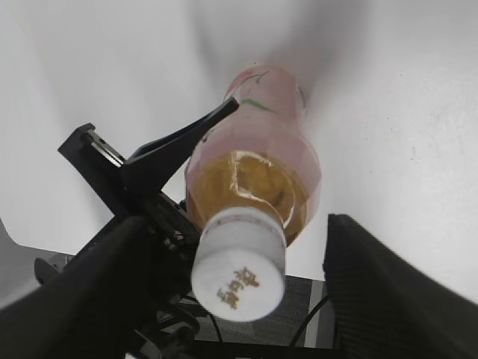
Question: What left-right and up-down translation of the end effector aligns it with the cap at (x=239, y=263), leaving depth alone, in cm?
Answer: Approximately 0.1 cm to the right and 0.3 cm down.

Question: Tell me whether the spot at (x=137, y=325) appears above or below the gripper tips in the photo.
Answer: In the photo, the spot at (x=137, y=325) is below the gripper tips.

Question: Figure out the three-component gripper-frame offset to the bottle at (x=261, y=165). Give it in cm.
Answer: Shift 1.1 cm to the right, 1.3 cm up and 3.4 cm forward.

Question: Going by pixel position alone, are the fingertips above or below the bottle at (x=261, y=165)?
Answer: The fingertips appear below the bottle at (x=261, y=165) in the picture.

